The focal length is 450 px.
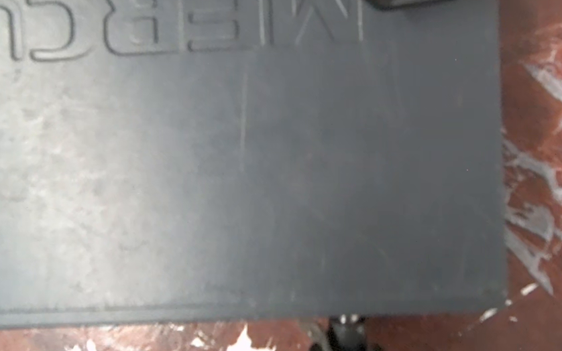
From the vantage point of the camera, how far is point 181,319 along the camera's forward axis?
9.2cm

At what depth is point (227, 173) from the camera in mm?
87

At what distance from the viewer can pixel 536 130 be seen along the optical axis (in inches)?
3.89

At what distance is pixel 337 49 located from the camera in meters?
0.08

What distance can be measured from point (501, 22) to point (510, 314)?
0.07 m

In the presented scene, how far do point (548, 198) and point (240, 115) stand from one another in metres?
0.07

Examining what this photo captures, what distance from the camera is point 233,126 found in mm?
86

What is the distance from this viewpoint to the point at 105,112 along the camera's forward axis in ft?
0.30

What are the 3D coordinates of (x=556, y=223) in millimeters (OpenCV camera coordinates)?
(65, 11, 102)

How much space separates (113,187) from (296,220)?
0.04m

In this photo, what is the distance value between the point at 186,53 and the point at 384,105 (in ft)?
0.13

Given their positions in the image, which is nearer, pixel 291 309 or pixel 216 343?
pixel 291 309

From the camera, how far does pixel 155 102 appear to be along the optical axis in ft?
0.29

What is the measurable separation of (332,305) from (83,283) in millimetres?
47

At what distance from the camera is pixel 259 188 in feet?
0.28

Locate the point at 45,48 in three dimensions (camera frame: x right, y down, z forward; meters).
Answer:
(-0.045, -0.024, 0.092)

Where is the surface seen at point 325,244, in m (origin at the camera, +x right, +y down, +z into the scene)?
(0.009, 0.011, 0.084)

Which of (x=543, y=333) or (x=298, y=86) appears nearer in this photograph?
(x=298, y=86)

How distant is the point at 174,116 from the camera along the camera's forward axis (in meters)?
0.09
